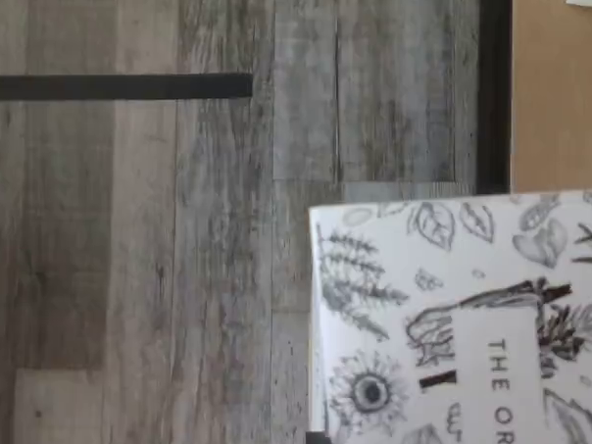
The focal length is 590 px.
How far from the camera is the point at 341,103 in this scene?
44.2cm

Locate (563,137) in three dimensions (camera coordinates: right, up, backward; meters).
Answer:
(0.164, 0.052, -0.363)

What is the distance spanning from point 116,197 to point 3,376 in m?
0.152

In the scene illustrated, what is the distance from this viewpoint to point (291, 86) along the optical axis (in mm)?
443

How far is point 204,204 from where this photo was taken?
0.438 metres

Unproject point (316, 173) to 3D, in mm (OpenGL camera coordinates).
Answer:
(15, 36, -438)

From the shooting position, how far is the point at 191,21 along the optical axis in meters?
0.448

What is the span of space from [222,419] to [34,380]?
5.45 inches

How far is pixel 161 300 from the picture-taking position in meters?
0.434

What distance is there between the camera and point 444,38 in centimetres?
44.4

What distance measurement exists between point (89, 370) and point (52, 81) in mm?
214

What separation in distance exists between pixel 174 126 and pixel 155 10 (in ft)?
0.293

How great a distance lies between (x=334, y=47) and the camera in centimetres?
44.4

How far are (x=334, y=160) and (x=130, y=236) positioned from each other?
0.161m

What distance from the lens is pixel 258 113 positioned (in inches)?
17.39

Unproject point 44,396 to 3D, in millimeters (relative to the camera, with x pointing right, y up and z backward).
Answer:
(-181, -125, -430)

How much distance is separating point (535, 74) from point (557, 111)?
27 mm

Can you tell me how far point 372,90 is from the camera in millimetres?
442
